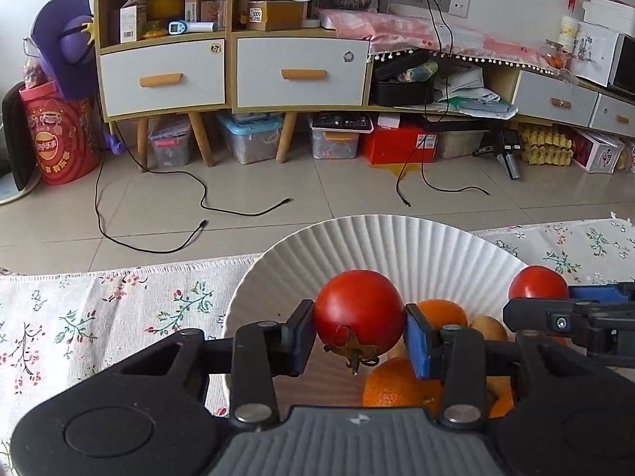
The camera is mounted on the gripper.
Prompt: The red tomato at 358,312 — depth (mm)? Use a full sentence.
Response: The z-distance from the camera to the red tomato at 358,312 is 131 millimeters.

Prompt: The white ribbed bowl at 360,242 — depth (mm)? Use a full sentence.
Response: The z-distance from the camera to the white ribbed bowl at 360,242 is 221 millimeters.

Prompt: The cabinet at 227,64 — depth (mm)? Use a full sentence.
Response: The z-distance from the camera to the cabinet at 227,64 is 810 millimeters.

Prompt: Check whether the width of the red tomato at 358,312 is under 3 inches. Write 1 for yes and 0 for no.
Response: 1

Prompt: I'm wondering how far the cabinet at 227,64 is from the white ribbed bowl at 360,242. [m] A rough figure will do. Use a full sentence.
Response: A straight line from the white ribbed bowl at 360,242 to the cabinet at 227,64 would be 0.81 meters long.

